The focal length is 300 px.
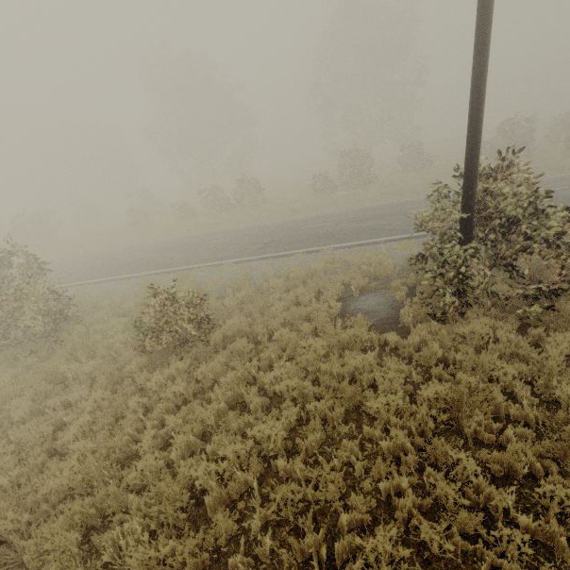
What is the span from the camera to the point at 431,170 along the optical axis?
27.4m

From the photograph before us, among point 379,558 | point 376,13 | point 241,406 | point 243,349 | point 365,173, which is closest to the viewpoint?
point 379,558

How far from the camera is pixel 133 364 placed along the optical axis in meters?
7.59

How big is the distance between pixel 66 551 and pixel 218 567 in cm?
211

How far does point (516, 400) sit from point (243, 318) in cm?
632

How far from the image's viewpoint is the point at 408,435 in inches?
201

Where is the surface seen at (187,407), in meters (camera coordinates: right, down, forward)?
(-1.99, 2.49, 6.11)

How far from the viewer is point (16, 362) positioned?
911cm

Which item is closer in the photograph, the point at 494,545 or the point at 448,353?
the point at 494,545

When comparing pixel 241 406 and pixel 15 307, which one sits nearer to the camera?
pixel 241 406

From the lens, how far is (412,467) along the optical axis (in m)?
4.51

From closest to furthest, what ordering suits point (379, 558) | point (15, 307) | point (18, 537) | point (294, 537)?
point (379, 558) < point (294, 537) < point (18, 537) < point (15, 307)

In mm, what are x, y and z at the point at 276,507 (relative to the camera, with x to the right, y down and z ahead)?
(-111, 3059, 4111)

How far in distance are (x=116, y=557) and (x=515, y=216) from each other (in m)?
9.16

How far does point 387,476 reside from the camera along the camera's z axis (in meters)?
4.53

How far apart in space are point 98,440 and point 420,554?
568cm

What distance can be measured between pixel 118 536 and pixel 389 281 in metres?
9.16

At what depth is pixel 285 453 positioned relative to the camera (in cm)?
513

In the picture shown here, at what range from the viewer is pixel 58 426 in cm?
685

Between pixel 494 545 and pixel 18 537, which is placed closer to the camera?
pixel 494 545

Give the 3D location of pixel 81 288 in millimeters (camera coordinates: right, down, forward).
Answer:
(-10168, 178, 15059)

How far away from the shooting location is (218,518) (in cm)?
410
